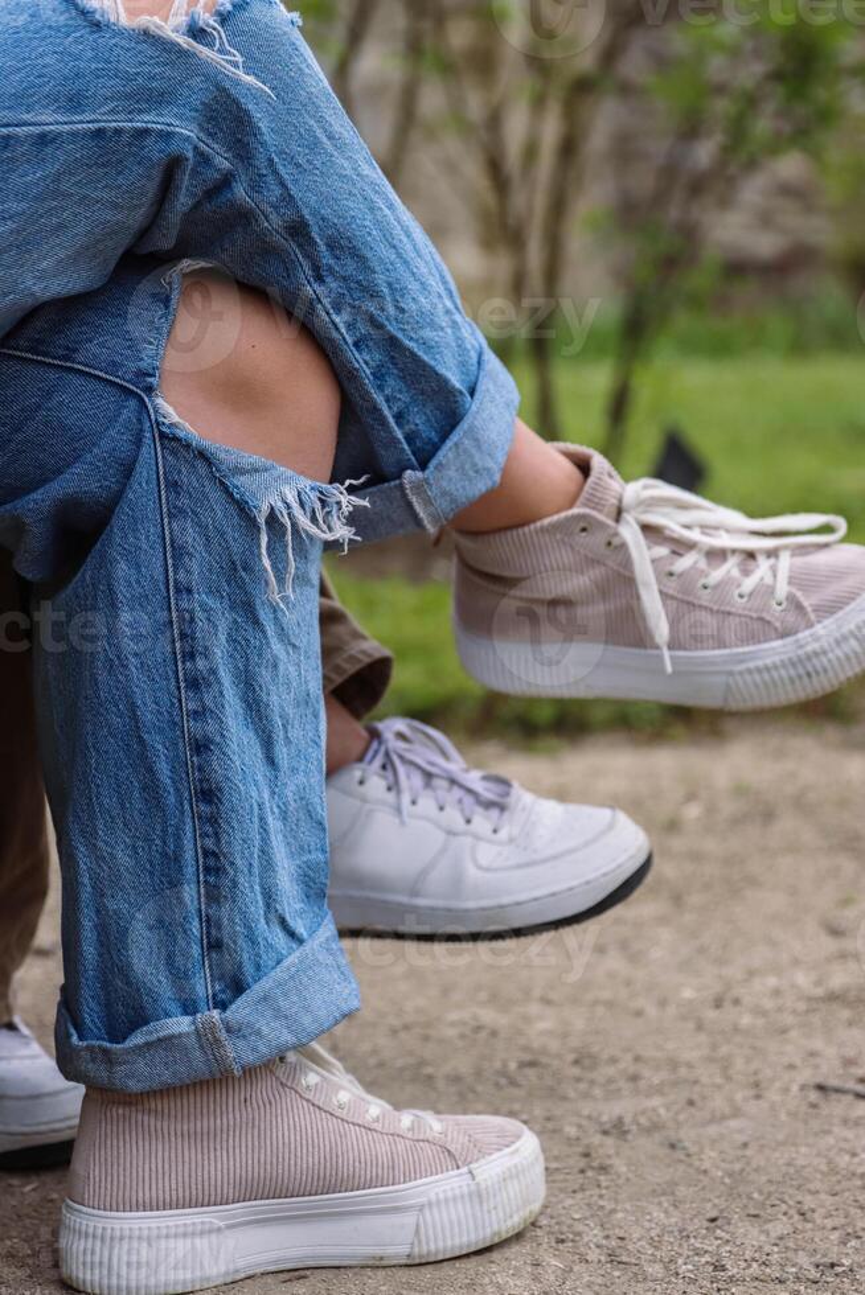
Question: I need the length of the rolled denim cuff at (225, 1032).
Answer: 0.16 metres.

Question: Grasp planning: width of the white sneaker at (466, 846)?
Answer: 0.10 metres.

